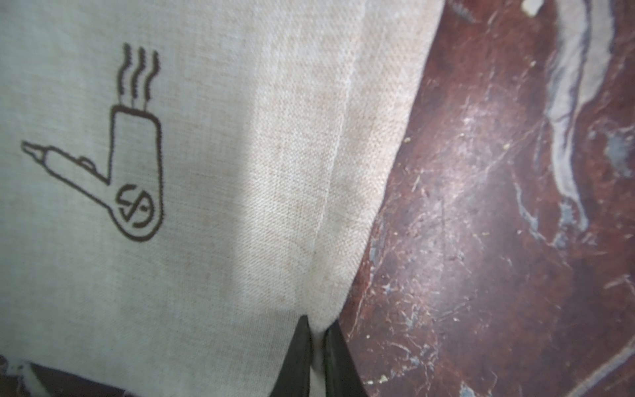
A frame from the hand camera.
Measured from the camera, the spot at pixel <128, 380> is 116 mm away.
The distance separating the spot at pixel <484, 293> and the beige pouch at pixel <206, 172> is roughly 125 mm.
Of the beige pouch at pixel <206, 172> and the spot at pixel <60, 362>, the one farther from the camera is the spot at pixel <60, 362>.
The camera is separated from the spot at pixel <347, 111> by 79 mm.
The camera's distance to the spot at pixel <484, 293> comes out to 93 mm.
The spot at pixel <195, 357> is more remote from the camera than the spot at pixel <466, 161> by 27 mm.
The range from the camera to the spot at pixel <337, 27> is 73 mm.
